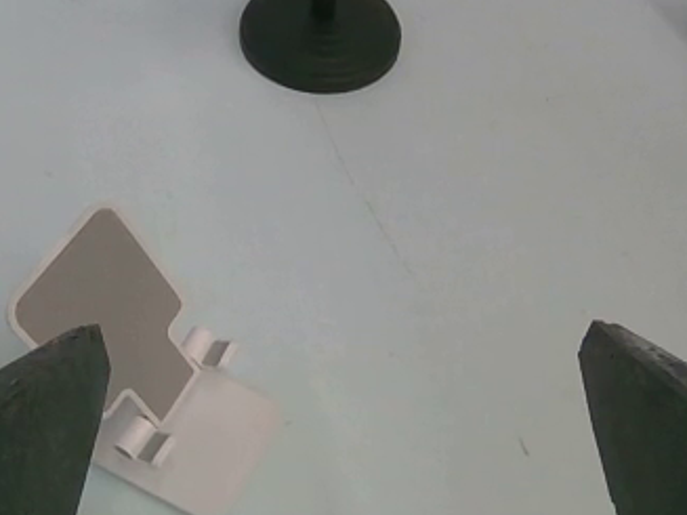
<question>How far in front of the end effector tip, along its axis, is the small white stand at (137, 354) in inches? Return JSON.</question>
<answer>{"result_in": 3.9}</answer>
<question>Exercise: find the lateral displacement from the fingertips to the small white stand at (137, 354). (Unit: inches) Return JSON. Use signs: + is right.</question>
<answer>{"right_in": -3.5}</answer>
